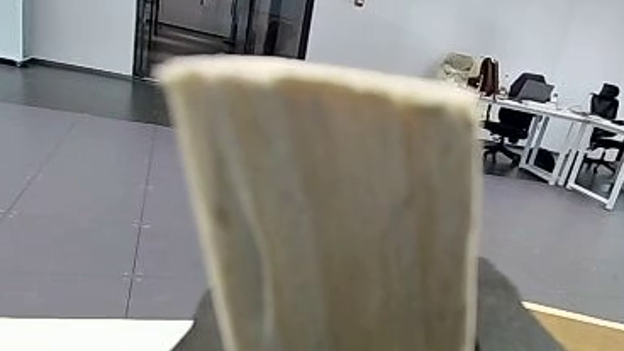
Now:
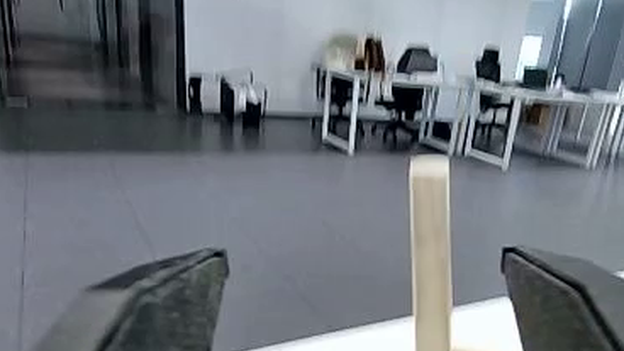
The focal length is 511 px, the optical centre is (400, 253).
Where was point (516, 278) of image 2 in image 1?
on the gripper
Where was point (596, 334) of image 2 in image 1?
on the gripper
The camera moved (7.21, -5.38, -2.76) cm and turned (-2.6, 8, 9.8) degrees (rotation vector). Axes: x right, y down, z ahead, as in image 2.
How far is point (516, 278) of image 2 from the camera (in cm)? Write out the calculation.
Same point in image 1: it moves with the camera, so can't triangulate
Estimated depth ≈ 9.8 cm
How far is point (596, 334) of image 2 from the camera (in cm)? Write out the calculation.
Same point in image 1: it moves with the camera, so can't triangulate
Estimated depth ≈ 6.8 cm
